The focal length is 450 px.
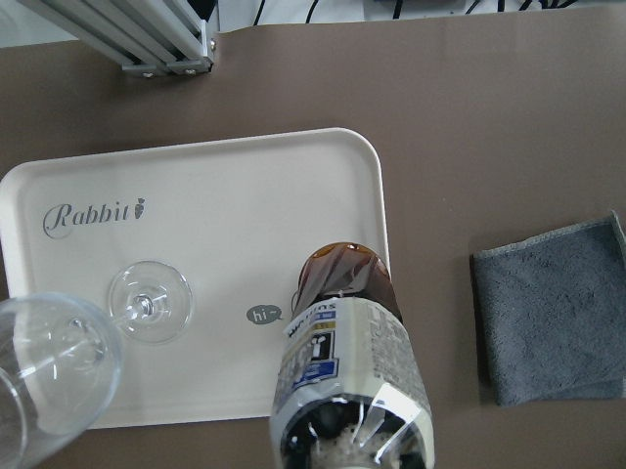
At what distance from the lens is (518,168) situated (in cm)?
35.3

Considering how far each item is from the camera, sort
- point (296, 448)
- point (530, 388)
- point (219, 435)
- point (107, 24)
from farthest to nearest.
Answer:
point (219, 435), point (530, 388), point (107, 24), point (296, 448)

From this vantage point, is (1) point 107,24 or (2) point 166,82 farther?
(2) point 166,82

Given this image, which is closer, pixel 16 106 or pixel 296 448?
pixel 296 448

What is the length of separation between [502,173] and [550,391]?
0.174 m

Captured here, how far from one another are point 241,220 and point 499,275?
20.6 centimetres

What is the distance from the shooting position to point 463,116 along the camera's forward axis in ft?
1.154

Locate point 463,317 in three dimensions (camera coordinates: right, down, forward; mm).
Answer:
(120, 68, 363)

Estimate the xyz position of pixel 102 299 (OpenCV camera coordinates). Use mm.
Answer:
(-175, 55, 374)

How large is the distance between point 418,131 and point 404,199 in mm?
54

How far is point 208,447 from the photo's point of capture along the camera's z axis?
1.246 feet

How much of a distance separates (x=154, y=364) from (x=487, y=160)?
317mm

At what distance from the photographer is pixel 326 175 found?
358mm

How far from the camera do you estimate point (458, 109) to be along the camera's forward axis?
1.153ft

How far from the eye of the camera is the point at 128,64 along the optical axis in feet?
1.094

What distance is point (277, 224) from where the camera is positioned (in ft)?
1.191

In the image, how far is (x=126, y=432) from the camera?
0.383 meters

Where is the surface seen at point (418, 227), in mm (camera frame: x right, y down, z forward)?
(83, -5, 359)

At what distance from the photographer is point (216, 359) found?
0.373 meters

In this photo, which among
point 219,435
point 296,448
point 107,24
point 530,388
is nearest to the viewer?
point 296,448

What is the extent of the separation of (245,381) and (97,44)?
0.270 m

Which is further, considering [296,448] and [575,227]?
[575,227]

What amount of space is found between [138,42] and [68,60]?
10.7cm
